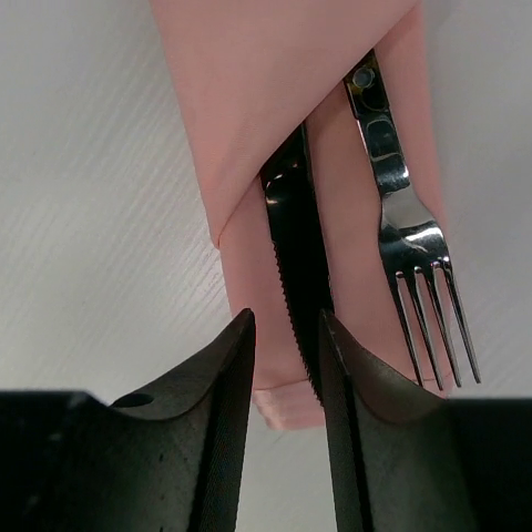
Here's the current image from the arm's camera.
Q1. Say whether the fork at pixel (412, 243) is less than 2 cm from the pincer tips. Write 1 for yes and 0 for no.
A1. 0

